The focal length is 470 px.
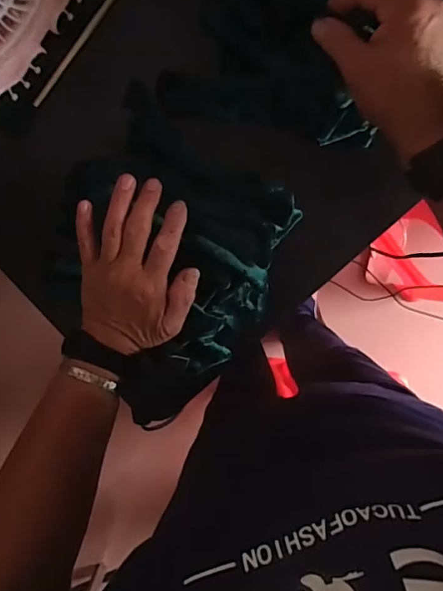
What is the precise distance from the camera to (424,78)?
309mm

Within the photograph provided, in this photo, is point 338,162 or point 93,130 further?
point 93,130

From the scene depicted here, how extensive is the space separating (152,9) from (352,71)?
279mm

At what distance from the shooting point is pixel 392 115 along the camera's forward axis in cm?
32.5

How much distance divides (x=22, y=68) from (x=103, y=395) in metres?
0.310

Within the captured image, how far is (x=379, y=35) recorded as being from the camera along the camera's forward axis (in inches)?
12.30

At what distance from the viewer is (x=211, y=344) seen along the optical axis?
477mm

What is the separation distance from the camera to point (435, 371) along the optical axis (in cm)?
153.2

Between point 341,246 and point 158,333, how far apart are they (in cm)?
22.1

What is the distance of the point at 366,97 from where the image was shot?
329 millimetres

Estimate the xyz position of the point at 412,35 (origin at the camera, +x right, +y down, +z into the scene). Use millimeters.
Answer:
(125, -170, 299)

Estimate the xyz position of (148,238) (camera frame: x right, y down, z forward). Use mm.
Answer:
(-61, -48, 390)

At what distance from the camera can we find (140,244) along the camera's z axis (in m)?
0.389

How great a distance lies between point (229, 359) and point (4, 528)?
240 millimetres

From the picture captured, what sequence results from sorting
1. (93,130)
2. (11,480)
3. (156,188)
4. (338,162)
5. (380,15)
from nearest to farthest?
(380,15) < (11,480) < (156,188) < (338,162) < (93,130)

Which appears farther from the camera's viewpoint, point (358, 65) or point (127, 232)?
point (127, 232)

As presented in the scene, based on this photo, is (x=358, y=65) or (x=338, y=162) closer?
(x=358, y=65)

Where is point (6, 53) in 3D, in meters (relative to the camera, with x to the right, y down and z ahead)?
(-0.191, -0.215, 0.401)

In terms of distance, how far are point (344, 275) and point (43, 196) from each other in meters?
0.887

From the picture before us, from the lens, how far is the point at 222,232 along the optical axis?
434 millimetres

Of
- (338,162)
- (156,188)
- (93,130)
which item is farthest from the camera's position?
(93,130)

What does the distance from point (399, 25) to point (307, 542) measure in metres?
0.308

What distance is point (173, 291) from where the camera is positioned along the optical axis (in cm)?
40.5
